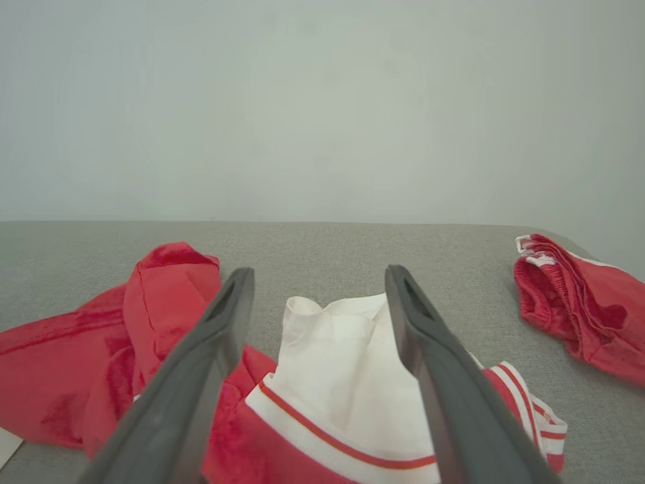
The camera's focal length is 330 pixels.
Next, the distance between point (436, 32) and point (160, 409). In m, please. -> 0.668 m
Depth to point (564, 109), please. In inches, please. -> 23.5 in
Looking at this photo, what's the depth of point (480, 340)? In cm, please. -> 27.1 cm
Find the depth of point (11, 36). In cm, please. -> 59.1 cm
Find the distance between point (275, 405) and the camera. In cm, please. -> 16.2 cm
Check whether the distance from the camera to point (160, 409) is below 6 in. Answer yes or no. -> yes
